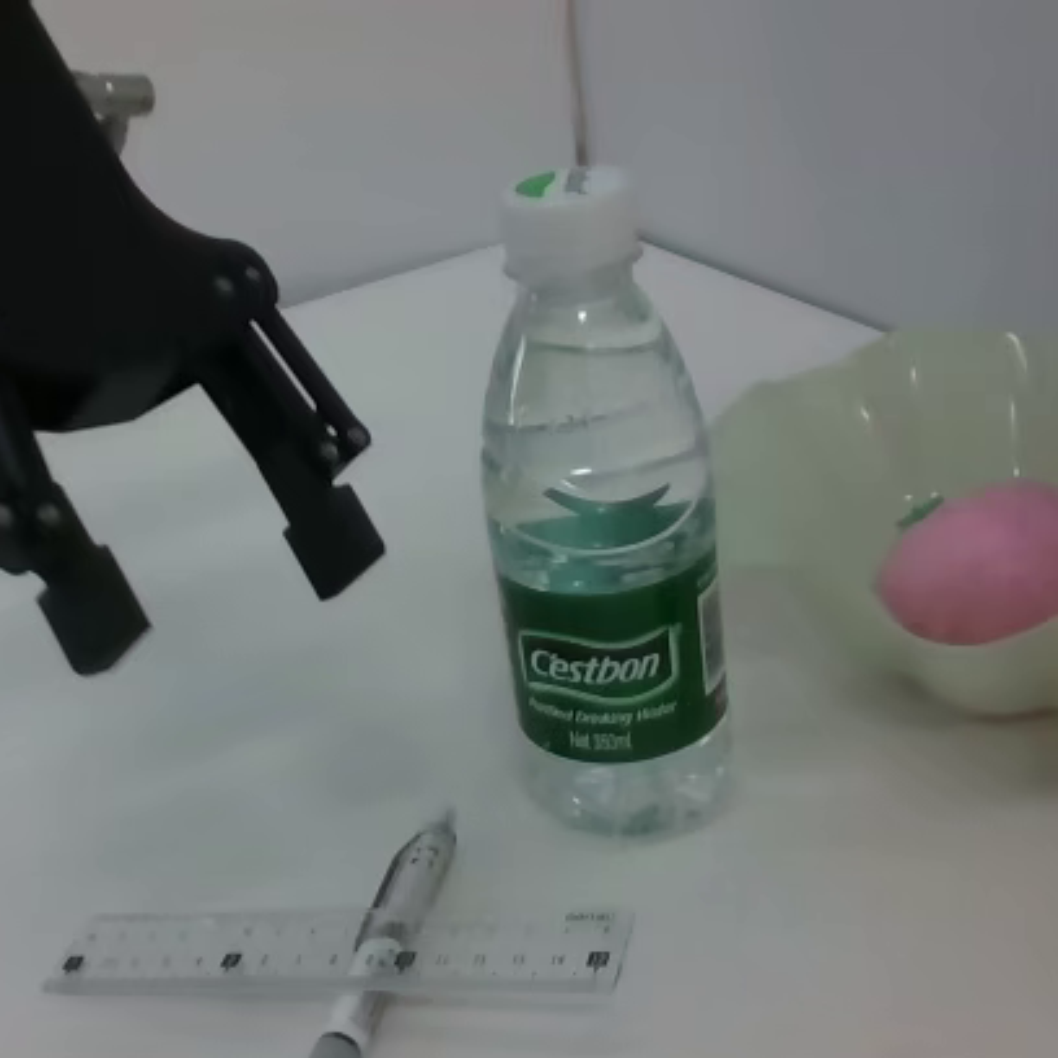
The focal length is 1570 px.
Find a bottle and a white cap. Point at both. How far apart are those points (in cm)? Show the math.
Bottle: at (597, 442), depth ≈ 38.6 cm
White cap: at (566, 219), depth ≈ 36.4 cm
Offset in the image plane ≈ 5.0 cm
Depth offset = 38.6 - 36.4 = 2.2 cm
Distance = √(offset in the image plane² + depth offset²) = √(5.0² + 2.2²) = 5.5 cm
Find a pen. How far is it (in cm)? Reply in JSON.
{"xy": [418, 869], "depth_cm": 43.4}
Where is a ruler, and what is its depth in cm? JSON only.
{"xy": [226, 952], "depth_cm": 42.9}
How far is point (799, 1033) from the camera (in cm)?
37.0
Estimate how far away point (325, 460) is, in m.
0.369
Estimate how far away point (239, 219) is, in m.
0.911
